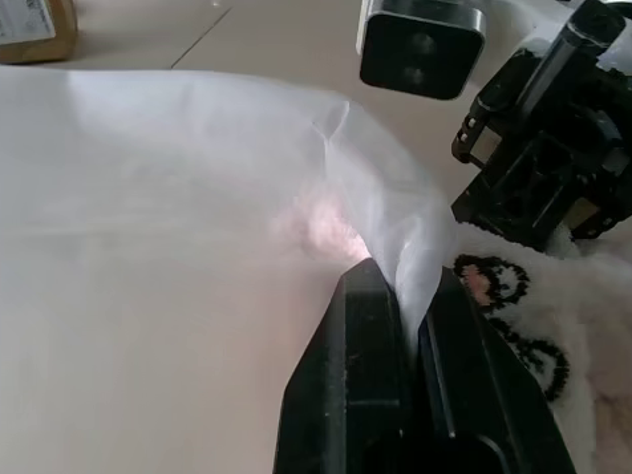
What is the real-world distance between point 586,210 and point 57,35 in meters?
0.41

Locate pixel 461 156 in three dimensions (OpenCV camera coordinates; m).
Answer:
(0.046, -0.026, 0.164)

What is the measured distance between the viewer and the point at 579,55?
12.7 cm

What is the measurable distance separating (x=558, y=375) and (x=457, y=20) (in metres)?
0.10

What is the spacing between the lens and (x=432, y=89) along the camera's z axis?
0.17m

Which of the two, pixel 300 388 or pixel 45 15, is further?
pixel 45 15

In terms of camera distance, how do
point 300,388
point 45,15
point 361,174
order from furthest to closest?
point 45,15 → point 361,174 → point 300,388

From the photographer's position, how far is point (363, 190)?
95 mm

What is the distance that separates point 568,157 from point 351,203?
0.253 feet

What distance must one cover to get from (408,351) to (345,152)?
5.4cm

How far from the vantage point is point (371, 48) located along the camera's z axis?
16.2cm

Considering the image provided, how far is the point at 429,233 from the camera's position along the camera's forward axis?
7.7 centimetres

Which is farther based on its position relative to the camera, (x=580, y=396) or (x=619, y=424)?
(x=619, y=424)

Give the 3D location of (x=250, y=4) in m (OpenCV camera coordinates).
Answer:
(-0.064, -0.226, 0.512)

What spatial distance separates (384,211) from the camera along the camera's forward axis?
0.09 meters

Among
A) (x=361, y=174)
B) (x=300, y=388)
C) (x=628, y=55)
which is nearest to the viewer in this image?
(x=300, y=388)

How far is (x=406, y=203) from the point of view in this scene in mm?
83

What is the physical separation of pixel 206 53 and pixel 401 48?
0.30 m

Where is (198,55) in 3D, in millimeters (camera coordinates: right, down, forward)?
(-93, -145, 422)

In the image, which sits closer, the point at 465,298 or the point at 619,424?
the point at 465,298

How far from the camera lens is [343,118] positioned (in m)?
0.13

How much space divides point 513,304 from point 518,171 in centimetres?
5.2

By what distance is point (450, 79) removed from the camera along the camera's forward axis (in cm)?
16.2
